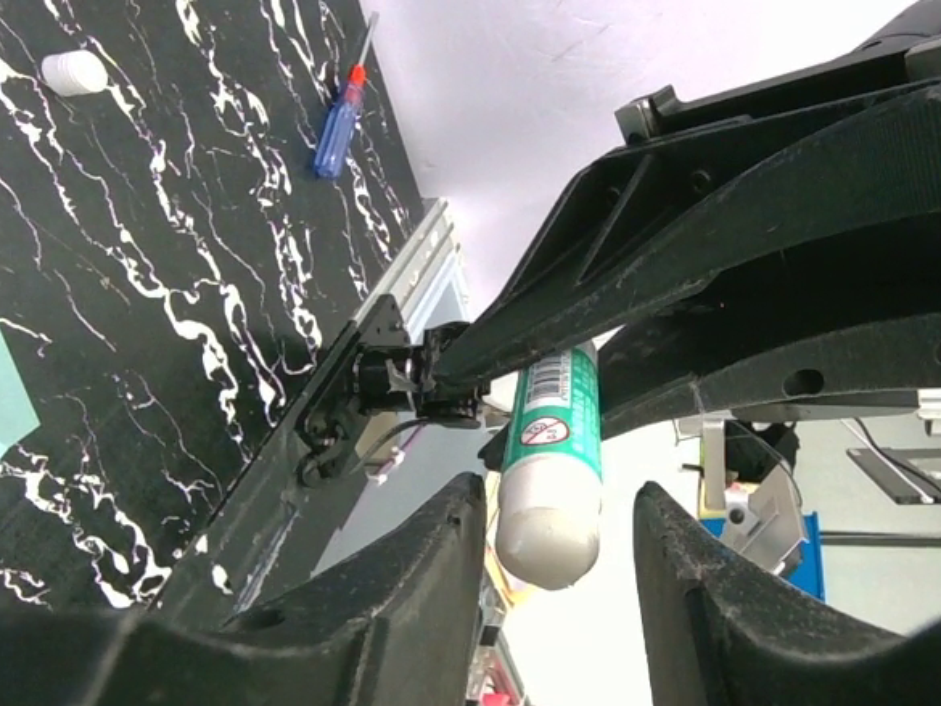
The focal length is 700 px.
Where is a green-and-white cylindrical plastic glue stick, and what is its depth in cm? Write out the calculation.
Location: (552, 457)
Endpoints: (503, 462), (601, 468)
Size in the image = sqrt((601 - 503)^2 + (468 - 462)^2) = 98 px
Real size ≈ 1.8 cm
Distance = focal length * real size / size in the image = 700 * 1.8 / 98 = 12.9 cm
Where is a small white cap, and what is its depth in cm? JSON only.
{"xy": [74, 76], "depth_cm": 35.7}
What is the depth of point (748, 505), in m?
1.07
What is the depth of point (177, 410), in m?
0.44
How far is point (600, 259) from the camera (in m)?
0.17
